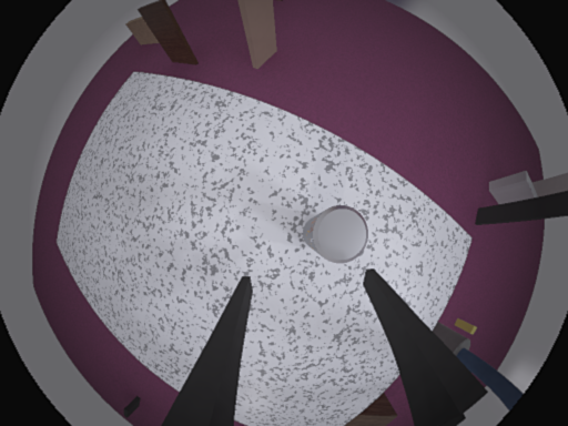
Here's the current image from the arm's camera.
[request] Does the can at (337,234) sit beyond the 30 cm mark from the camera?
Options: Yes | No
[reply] No
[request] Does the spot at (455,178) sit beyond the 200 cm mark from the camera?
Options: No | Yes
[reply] No
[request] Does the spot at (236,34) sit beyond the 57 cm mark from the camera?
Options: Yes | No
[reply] Yes
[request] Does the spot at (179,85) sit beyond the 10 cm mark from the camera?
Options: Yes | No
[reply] Yes
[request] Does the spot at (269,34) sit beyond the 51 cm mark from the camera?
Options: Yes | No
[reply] Yes
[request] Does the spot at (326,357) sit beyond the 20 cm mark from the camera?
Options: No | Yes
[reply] Yes
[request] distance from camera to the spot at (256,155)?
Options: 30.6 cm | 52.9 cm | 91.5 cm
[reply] 30.6 cm
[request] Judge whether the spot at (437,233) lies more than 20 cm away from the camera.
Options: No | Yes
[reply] Yes
